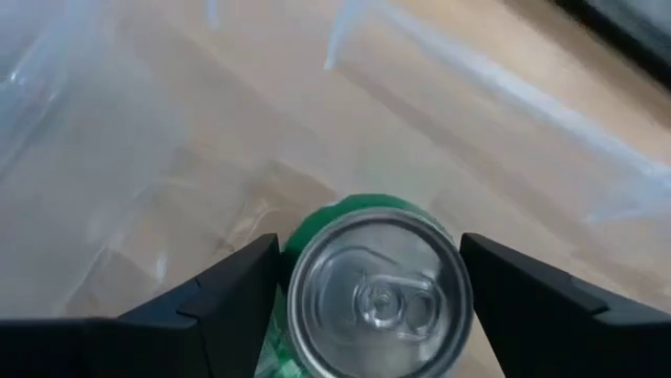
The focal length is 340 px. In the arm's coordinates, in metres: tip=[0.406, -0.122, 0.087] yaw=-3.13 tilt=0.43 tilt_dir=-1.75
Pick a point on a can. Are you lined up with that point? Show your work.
Can: pixel (379, 288)
Going straight down, the gripper lands at: (374, 248)
Error right in the image: about -0.002 m
Error up in the image: about -0.009 m
Image right, in the arm's axes = (cos(yaw), sin(yaw)) = (cos(-3.13), sin(-3.13)) = (-1.000, -0.012)
Image up, in the arm's axes = (-sin(yaw), cos(yaw)) = (0.012, -1.000)
Move = error right * image right + error up * image up = -0.002 * (-1.000, -0.012) + (-0.009) * (0.012, -1.000) = (0.002, 0.009) m
Target = tip + move = (0.406, -0.122) + (0.002, 0.009) = (0.408, -0.113) m
Length of the move = sqrt(0.002^2 + 0.009^2) = 0.009 m
Lined up (within 0.02 m)? 0.009 < 0.02, so yes
